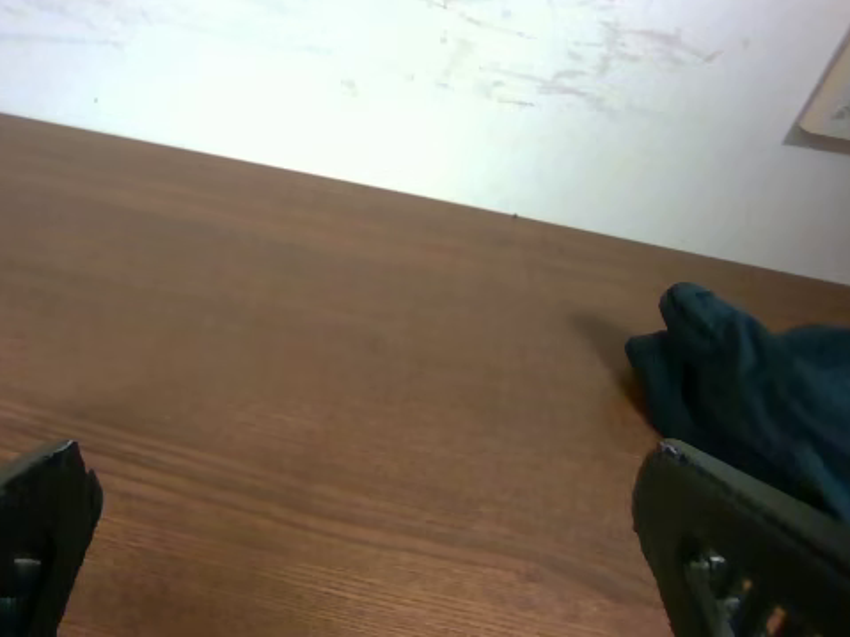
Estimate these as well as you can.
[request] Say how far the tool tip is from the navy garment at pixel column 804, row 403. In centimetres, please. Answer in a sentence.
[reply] That's about 30.1 cm.
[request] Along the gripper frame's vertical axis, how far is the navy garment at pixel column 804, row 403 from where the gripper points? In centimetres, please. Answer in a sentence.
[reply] It's 9.1 cm down in the gripper's frame.
